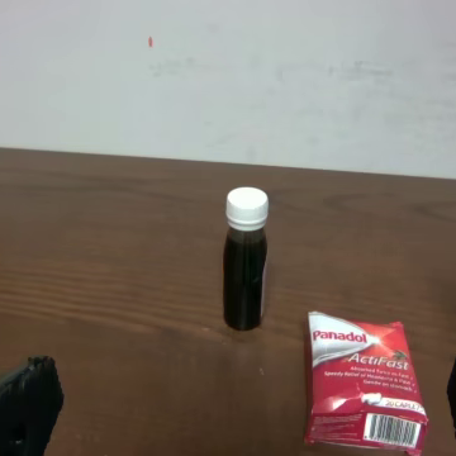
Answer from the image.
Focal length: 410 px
What width must the gripper clear to close on the white cap in cm? Format: JSON
Answer:
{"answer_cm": 2.8}
The red packet is how far from the camera in cm? Format: JSON
Answer:
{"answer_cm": 24.1}
Estimate the distance from the camera to the white cap. Give it in cm. Format: JSON
Answer:
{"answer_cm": 28.4}
